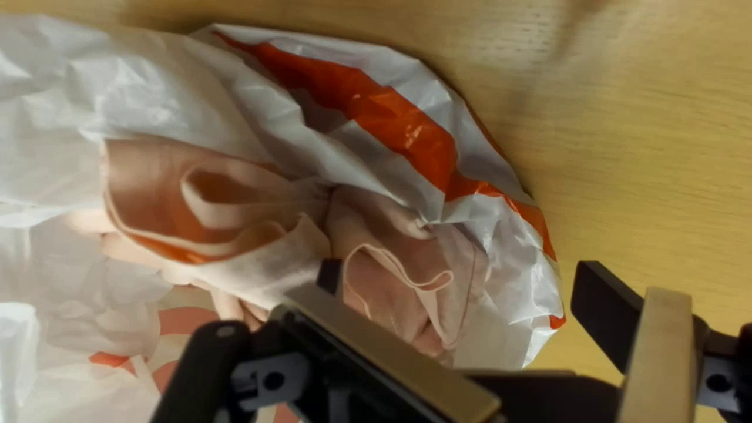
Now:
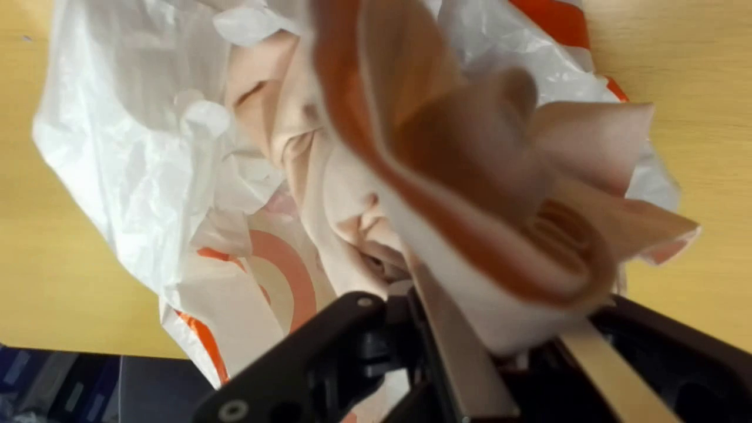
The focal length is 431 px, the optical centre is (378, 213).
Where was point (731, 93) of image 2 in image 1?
[611, 240]
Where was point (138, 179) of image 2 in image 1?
out of view
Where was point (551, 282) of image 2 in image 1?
moved
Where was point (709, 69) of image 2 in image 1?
[588, 219]
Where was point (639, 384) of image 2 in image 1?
on the gripper
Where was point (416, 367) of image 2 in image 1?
on the gripper
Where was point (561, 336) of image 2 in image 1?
on the gripper
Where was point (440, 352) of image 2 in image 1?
on the gripper
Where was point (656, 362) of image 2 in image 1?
on the gripper
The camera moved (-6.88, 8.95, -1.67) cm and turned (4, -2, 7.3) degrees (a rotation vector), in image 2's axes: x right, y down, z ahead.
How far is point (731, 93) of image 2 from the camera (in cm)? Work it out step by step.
In image 1: (611, 240)
Lens distortion: small
Without the rotation = (611, 240) rotated by (-4, 2, -7.3) degrees = (635, 240)
Parallax in y = 240 - 93 = 147 px
Pixels from centre = 240 - 213 = 27 px
Depth = (focal length · move down - pixels from centre · move ahead) / parallax = (431 · 8.95 - 27 · (-1.67)) / 147 = (3857.45 - (-45.09)) / 147 = 3902.54 / 147 = 26.5 cm
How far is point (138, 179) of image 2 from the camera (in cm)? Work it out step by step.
In image 1: out of view, so can't triangulate
Estimated depth ≈ 20.1 cm
